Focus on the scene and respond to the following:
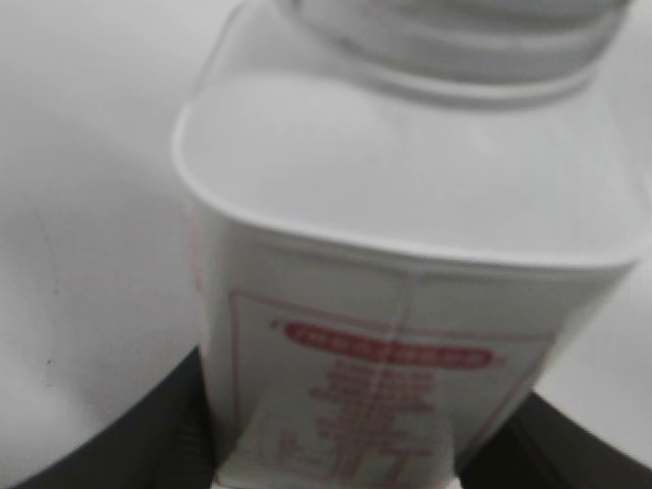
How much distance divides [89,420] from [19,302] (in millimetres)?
39

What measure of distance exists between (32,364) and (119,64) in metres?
0.142

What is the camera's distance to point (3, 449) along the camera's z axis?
0.107 meters

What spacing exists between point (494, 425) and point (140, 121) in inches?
6.38

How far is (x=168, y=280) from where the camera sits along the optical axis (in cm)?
14.3

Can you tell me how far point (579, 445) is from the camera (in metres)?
0.075

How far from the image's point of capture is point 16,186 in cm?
15.8

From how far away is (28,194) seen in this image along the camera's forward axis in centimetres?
15.7

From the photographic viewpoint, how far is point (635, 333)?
15.6 centimetres

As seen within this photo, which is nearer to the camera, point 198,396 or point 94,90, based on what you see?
point 198,396

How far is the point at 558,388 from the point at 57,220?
0.499 feet

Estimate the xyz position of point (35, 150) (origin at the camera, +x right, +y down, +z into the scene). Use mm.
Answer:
(-98, -26, 171)

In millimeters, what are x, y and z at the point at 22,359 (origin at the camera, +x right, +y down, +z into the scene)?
(-72, 31, 121)

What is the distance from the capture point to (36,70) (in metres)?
0.205

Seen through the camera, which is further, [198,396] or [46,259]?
[46,259]

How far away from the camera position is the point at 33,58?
211 millimetres

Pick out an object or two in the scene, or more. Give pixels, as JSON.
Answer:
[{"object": "bottle", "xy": [408, 307]}]

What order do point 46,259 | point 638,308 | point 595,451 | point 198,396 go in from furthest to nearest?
point 638,308, point 46,259, point 198,396, point 595,451
